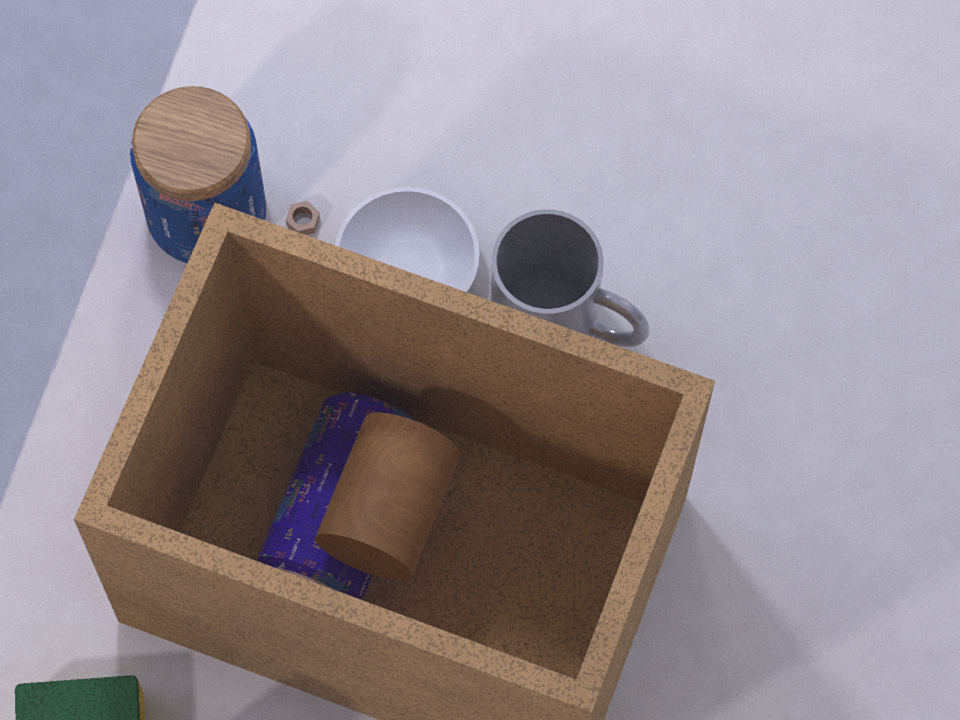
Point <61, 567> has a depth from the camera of 5.9 feet.
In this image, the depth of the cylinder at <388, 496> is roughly 5.6 feet.
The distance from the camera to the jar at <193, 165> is 5.8 feet.
